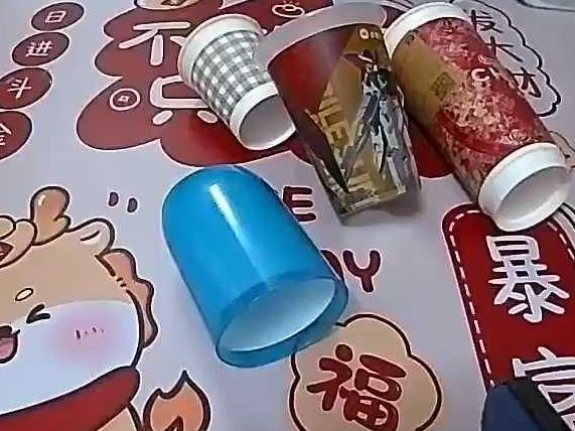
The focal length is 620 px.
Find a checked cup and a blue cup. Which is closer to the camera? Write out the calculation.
Checked cup: pixel (235, 80), depth ~ 42.1 cm
Blue cup: pixel (250, 271), depth ~ 29.5 cm
Depths: 29.5 < 42.1
Closer: blue cup
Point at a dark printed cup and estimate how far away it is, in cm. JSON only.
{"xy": [350, 120], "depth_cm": 35.0}
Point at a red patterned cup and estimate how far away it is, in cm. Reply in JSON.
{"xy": [486, 120], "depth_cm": 36.8}
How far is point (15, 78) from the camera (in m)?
0.531
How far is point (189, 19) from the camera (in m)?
0.596
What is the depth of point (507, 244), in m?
0.377
